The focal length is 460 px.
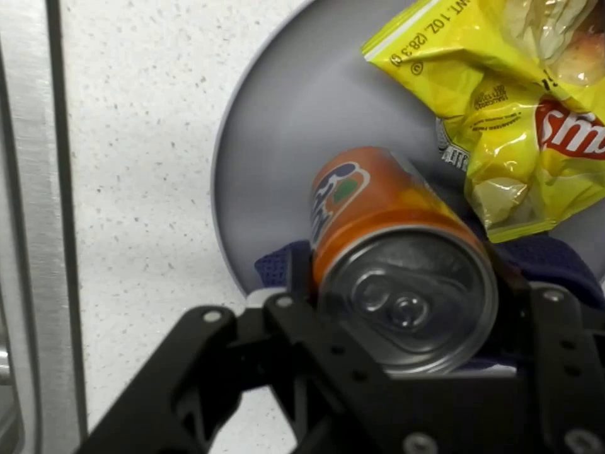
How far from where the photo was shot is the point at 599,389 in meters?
0.080

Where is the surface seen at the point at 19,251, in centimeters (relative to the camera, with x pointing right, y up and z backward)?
(-17.7, -1.6, -29.1)

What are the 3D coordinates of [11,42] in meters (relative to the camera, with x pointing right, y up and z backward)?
(-0.152, 0.096, -0.240)

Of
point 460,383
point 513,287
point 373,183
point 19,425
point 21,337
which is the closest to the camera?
point 460,383

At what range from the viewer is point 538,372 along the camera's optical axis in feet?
0.280

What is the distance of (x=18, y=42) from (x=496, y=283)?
257 millimetres

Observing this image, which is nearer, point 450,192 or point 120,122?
point 120,122

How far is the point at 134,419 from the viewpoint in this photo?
8.3cm

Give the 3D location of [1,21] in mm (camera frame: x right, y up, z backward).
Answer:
(-155, 106, -236)

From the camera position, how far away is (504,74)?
0.696ft

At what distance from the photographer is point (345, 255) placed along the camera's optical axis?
0.464ft

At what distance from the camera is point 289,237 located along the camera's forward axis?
0.293 metres

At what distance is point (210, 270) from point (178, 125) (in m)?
0.096

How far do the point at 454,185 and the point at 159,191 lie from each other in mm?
181

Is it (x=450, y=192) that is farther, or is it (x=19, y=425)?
(x=19, y=425)

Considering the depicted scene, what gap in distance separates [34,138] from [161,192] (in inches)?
2.90

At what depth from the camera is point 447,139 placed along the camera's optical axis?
0.808 feet

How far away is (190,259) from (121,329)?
2.94 inches

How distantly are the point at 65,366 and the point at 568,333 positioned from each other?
0.328 metres

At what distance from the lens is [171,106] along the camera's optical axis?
0.260 m

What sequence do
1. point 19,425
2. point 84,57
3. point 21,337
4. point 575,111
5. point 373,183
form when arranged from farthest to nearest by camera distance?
1. point 19,425
2. point 21,337
3. point 84,57
4. point 575,111
5. point 373,183

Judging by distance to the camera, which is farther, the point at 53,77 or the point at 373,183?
the point at 53,77

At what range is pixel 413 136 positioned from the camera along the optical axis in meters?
0.271
